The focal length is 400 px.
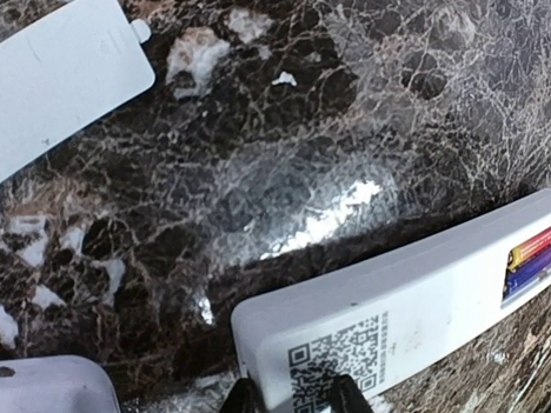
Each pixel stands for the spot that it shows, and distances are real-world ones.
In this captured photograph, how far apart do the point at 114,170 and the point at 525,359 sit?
23.6 centimetres

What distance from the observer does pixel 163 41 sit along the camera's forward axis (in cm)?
7.9

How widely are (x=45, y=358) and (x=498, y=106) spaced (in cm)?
16.3

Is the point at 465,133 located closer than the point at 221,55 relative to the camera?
No

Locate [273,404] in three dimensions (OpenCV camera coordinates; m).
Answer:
(-0.001, 0.047, 0.089)

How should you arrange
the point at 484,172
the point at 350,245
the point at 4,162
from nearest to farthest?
1. the point at 4,162
2. the point at 350,245
3. the point at 484,172

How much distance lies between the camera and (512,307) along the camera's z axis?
0.13 m

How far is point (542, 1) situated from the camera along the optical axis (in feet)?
0.45

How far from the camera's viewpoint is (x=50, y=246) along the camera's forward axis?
3.08 inches

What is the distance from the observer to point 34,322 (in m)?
0.08

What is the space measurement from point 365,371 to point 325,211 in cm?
4.4

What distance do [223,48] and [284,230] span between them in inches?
1.84

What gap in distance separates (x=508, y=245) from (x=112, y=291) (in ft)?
0.38

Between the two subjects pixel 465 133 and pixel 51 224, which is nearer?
pixel 51 224

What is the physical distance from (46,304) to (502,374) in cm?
21.5

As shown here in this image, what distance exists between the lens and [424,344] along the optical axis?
10.7cm

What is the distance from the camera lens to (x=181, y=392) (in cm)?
10.0

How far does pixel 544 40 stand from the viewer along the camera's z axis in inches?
5.53

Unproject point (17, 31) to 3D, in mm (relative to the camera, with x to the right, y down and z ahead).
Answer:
(-53, -35, 65)

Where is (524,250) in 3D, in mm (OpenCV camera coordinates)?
(87, 17, 123)

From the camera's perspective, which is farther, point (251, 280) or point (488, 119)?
point (488, 119)

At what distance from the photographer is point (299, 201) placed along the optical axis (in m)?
0.10

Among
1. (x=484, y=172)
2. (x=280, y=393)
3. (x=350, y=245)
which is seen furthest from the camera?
(x=484, y=172)
